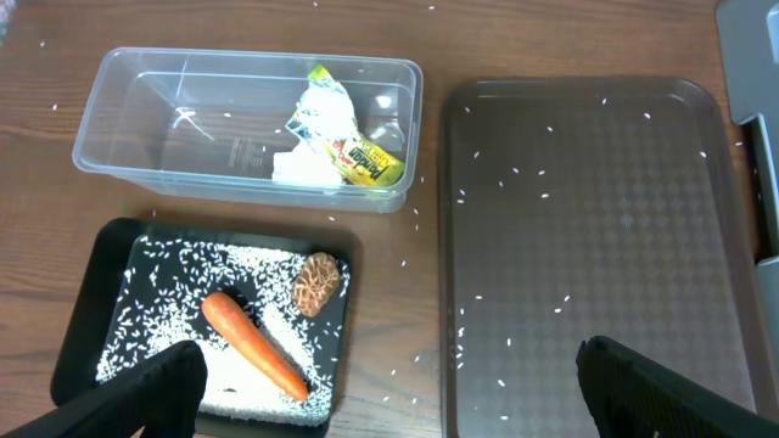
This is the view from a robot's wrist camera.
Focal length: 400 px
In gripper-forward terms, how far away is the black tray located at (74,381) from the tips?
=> 204 mm
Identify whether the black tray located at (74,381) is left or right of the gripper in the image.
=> left
